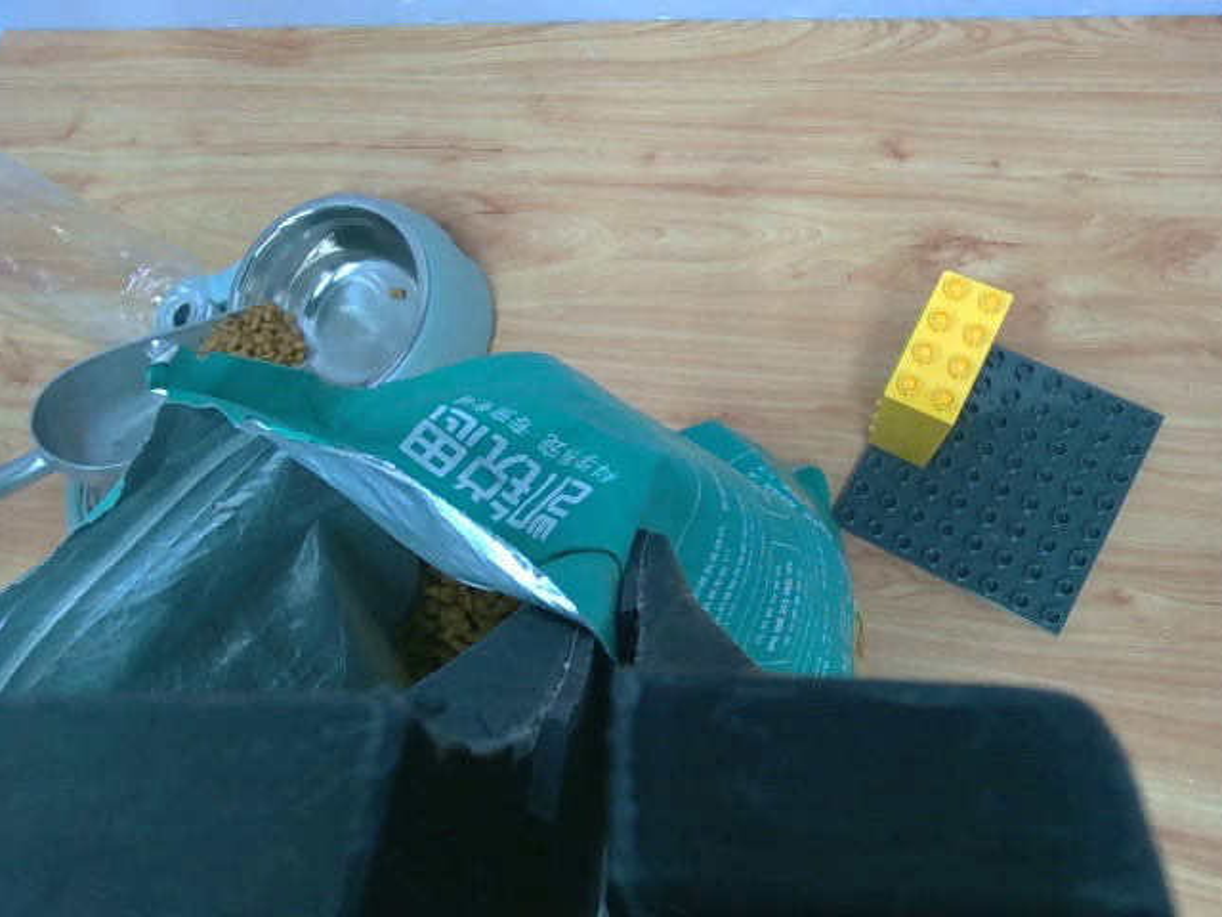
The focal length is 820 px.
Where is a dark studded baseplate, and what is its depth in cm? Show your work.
Pixel: (995, 516)
Edges: (943, 577), (1045, 367)
Size in pixels = √((1045 − 943)² + (577 − 367)²) = 233 px
True size ≈ 12.6 cm
Distance = focal length × true size / size in pixels = 820 × 12.6 / 233 = 44.3 cm
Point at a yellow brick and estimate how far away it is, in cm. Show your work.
Pixel: (961, 319)
Edges: (904, 350), (970, 383)
Size in pixels = √((970 − 904)² + (383 − 350)²) = 74 px
True size ≈ 3.1 cm
Distance = focal length × true size / size in pixels = 820 × 3.1 / 74 = 34.4 cm
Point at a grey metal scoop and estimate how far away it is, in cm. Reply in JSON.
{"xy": [96, 409], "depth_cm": 41.7}
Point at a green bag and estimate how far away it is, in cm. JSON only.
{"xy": [505, 467], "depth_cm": 12.3}
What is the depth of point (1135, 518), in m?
0.425
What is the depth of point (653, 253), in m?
0.507
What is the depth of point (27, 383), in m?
0.589
